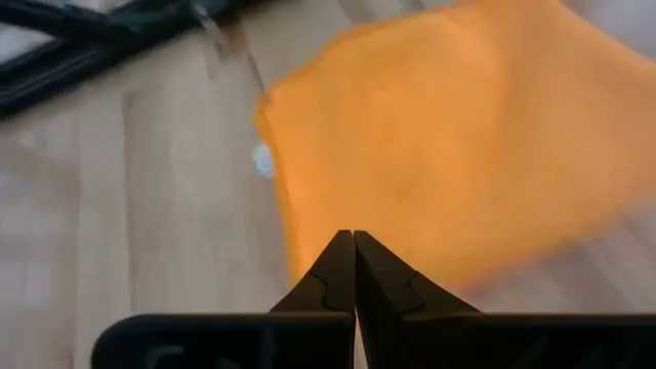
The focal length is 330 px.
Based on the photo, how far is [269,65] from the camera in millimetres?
312

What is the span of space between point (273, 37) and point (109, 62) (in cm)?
17.8

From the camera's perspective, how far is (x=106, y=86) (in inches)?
13.84

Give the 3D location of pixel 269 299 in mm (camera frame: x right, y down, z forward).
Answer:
(-37, 74, 216)

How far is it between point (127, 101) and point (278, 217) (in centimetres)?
21.9

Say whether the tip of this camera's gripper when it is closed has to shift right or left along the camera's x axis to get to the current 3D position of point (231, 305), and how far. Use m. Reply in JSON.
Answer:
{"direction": "left", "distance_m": 0.074}

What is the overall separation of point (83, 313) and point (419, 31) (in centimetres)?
30.7

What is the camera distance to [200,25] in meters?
0.350

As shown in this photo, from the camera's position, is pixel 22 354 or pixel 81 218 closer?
pixel 22 354

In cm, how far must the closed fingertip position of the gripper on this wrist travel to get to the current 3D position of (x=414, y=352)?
5.6

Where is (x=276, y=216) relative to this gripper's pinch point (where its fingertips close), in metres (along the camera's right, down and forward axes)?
(-0.047, 0.004, 0.133)

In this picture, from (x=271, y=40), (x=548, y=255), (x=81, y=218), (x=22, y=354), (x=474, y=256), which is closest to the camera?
(x=474, y=256)

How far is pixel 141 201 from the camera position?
0.276m

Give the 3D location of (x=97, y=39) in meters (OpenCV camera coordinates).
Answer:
(-0.231, -0.149, 0.334)

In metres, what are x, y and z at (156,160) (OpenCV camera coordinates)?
(-0.150, -0.023, 0.292)

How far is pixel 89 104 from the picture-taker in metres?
0.346

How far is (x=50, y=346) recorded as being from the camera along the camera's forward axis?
0.237 metres

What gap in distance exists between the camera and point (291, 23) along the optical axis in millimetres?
333

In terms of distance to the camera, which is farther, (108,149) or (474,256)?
(108,149)

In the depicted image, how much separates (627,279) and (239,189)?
25.0 cm

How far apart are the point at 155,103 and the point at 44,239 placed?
0.153 meters

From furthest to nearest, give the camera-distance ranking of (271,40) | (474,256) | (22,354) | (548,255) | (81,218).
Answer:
(271,40) > (81,218) > (22,354) > (548,255) > (474,256)

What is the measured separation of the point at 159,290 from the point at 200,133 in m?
0.135

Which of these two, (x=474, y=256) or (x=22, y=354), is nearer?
(x=474, y=256)

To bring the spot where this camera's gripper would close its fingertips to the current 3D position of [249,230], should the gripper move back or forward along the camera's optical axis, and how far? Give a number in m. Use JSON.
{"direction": "forward", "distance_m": 0.133}

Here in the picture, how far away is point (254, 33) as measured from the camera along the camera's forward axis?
33.8 cm

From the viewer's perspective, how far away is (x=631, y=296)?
174 millimetres
